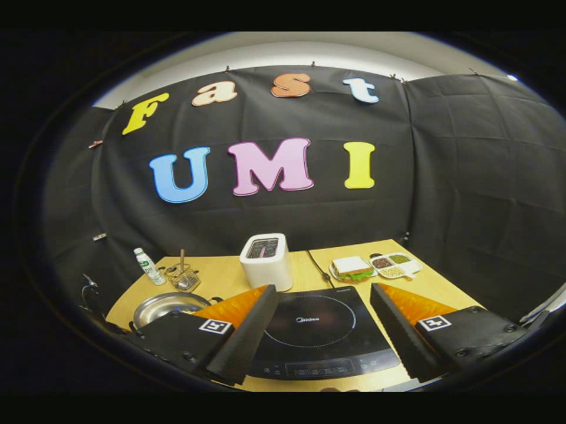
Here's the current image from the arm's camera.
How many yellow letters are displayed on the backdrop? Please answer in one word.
Two
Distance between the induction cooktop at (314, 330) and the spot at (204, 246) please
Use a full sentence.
Taking depth into account, the induction cooktop at (314, 330) and the spot at (204, 246) are 714 millimetres apart.
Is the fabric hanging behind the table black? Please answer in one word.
Yes
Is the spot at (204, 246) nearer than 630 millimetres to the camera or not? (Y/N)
N.
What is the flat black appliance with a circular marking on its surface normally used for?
It is normally used for heating cookware in order to cook food.
